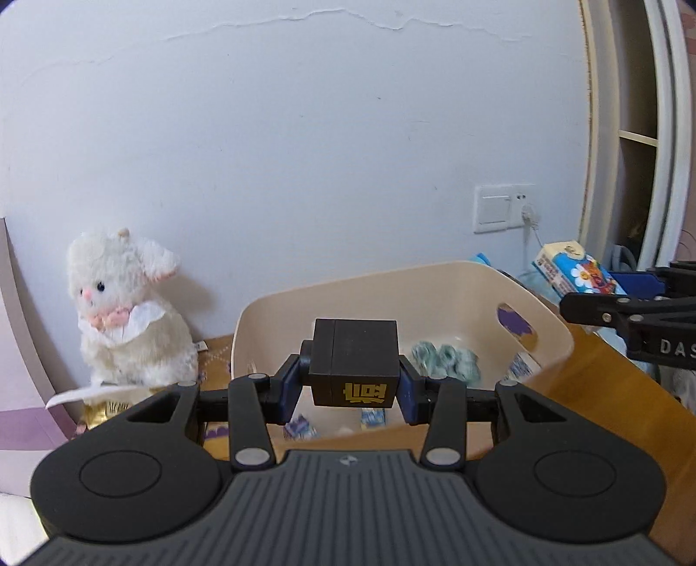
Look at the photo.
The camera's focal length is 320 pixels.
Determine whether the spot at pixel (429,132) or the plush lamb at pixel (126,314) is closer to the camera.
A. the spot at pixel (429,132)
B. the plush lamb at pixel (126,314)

B

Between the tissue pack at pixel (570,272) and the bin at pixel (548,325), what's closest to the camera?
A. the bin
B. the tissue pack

B

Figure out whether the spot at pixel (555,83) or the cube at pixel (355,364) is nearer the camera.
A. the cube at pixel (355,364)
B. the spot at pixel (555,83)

A

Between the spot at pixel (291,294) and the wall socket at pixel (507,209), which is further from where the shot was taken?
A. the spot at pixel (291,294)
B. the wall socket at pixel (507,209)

B

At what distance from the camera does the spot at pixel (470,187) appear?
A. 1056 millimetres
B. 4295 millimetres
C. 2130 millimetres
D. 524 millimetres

D

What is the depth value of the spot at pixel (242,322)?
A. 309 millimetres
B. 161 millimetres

A

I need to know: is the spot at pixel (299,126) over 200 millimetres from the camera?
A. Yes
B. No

A

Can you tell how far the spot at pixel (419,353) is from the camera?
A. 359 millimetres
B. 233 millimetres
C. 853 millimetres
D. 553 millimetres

A

